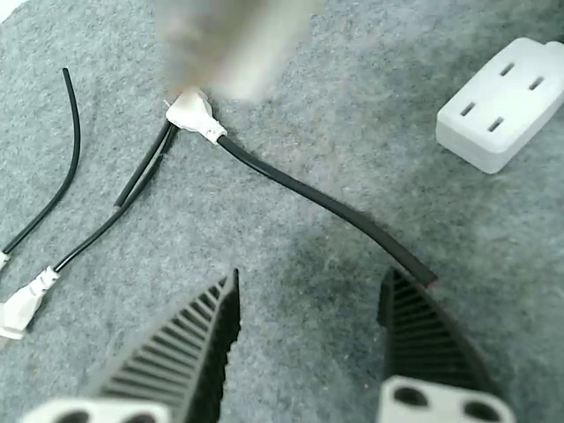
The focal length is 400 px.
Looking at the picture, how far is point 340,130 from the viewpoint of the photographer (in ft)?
0.55

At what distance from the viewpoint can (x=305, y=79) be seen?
0.602 feet

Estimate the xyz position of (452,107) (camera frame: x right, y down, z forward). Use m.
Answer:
(0.060, -0.037, 0.139)

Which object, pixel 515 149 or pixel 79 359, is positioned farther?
pixel 79 359

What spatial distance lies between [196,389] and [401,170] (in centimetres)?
11.1

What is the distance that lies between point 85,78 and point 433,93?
199 millimetres

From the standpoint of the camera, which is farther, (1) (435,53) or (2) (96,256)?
(2) (96,256)

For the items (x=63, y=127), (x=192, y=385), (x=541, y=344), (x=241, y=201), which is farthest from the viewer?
(x=63, y=127)

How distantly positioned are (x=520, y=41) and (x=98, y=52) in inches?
8.88

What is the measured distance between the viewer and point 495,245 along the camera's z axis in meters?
0.14

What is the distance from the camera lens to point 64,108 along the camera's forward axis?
0.24m

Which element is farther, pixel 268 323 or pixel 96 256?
pixel 96 256

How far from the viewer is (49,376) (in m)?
0.18

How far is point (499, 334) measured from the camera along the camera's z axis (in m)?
0.13

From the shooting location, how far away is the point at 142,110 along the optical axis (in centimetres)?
21.5

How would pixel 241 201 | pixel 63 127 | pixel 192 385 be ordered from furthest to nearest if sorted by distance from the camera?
1. pixel 63 127
2. pixel 241 201
3. pixel 192 385

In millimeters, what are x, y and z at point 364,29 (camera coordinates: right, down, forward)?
(38, -83, 181)

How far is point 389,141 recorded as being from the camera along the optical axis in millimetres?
160

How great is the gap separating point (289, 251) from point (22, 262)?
0.480ft

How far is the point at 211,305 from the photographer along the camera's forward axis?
108 mm

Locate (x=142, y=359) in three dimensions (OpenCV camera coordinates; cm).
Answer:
(-3.1, 3.2, 8.9)

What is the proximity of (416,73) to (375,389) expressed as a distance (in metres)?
0.12

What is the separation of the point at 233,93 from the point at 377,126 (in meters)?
0.07
